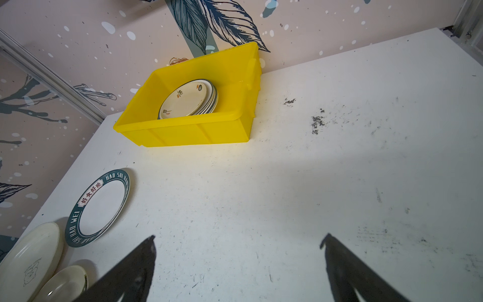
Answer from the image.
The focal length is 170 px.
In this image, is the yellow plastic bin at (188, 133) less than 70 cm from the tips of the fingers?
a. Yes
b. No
a
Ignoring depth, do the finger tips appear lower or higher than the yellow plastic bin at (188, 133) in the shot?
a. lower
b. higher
a
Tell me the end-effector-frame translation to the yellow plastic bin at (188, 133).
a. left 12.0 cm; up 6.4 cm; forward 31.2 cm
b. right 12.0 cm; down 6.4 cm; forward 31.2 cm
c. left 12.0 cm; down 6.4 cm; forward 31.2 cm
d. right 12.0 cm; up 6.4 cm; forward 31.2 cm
c
